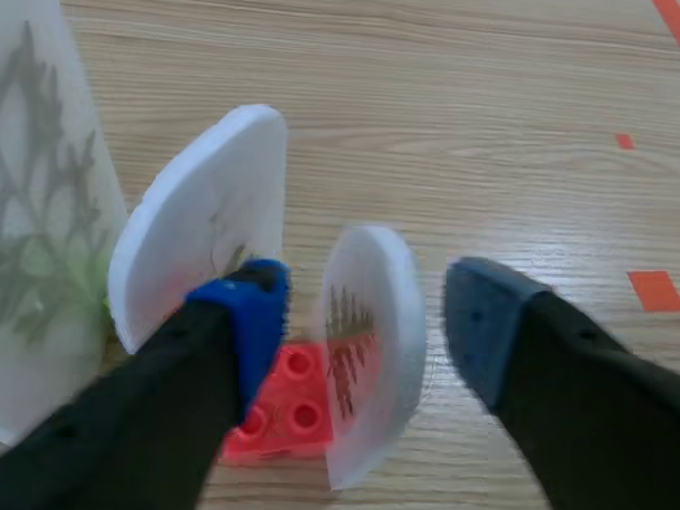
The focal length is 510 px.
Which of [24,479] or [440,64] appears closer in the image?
[24,479]

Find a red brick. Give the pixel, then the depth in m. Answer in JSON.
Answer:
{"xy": [286, 404], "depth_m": 0.147}

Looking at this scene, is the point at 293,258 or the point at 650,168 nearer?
the point at 293,258

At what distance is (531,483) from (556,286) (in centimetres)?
8.3

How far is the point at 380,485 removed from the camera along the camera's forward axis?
16.6cm

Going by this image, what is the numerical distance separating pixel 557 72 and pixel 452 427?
219 millimetres

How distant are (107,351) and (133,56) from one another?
0.498 ft

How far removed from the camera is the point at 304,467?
16.5cm

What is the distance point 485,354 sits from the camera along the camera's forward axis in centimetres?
12.5

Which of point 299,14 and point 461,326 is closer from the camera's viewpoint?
point 461,326

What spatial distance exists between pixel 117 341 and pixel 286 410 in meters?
0.070

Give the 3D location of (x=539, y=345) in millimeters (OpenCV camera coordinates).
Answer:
(40, 18, 104)

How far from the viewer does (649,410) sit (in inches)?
2.99

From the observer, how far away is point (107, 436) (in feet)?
0.225

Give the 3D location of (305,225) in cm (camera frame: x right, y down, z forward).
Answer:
(-1.4, -1.2, 21.3)

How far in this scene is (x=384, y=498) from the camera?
0.165 meters

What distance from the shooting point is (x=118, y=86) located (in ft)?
0.771

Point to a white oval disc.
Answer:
(374,354)

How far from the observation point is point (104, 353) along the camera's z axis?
16.8cm
